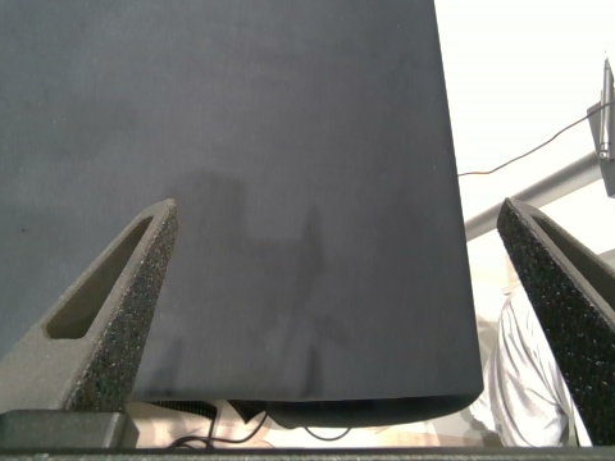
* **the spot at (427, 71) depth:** 45 centimeters
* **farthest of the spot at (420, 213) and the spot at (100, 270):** the spot at (420, 213)
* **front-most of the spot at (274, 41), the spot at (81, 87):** the spot at (81, 87)
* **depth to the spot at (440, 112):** 43 centimeters
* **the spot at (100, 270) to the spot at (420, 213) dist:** 33 centimeters
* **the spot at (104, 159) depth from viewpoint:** 32 centimeters
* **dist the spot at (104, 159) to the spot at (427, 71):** 33 centimeters
